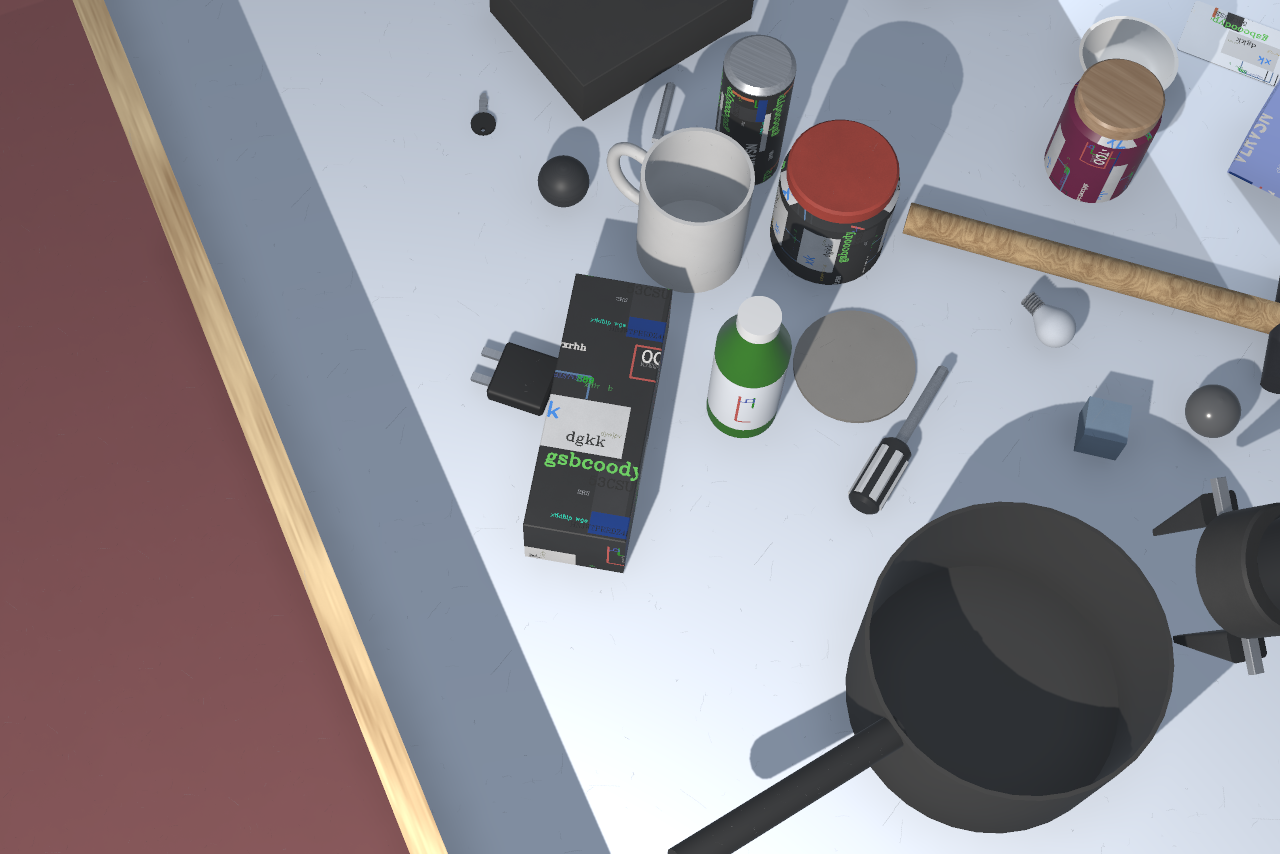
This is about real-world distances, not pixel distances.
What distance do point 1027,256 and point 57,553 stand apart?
4.124 feet

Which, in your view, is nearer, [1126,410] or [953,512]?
[953,512]

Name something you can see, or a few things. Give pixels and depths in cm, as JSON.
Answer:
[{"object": "card", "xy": [1232, 43], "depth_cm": 153.9}, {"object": "bottle", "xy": [749, 369], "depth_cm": 128.4}]

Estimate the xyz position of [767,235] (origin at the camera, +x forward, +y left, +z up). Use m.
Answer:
(1.453, -0.099, 0.149)

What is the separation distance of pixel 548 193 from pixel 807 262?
0.205 m

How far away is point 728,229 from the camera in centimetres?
135.5

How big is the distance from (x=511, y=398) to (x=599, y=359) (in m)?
0.081

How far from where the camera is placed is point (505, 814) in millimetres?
1266

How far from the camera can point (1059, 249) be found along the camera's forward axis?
1.427m

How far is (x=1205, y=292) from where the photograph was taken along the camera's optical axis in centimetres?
141.7

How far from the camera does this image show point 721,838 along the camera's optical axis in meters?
1.125

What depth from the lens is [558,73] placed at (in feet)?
4.835

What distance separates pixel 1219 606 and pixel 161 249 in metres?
1.556

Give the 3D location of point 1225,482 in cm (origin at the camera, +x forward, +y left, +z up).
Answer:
(119.9, -37.5, -3.6)

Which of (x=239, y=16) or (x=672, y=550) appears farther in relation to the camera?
(x=239, y=16)

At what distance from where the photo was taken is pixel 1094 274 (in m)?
1.425

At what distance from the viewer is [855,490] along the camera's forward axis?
134.5 centimetres
